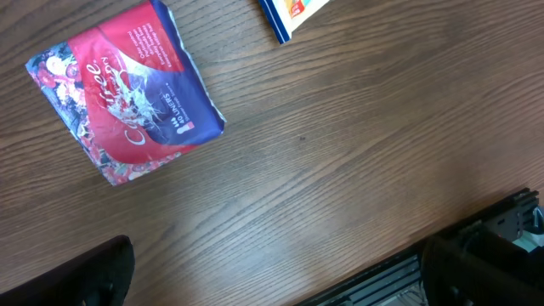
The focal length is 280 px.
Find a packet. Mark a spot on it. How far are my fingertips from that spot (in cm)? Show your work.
Where the fingertips would meet: at (270, 251), depth ≈ 9.5 cm
Packet: at (117, 79), depth ≈ 23.0 cm
Ahead = object depth - fingertip depth = 23.0 - 9.5 = 13.5 cm
Right of the fingertips ≈ -12.9 cm
Down from the fingertips ≈ -9.6 cm
Distance = √(ahead² + right² + down²) = √(13.5² + (-12.9)² + (-9.6)²) = 21.0 cm
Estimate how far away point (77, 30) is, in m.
0.263
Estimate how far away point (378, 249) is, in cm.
43.5
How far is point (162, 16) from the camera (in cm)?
23.2
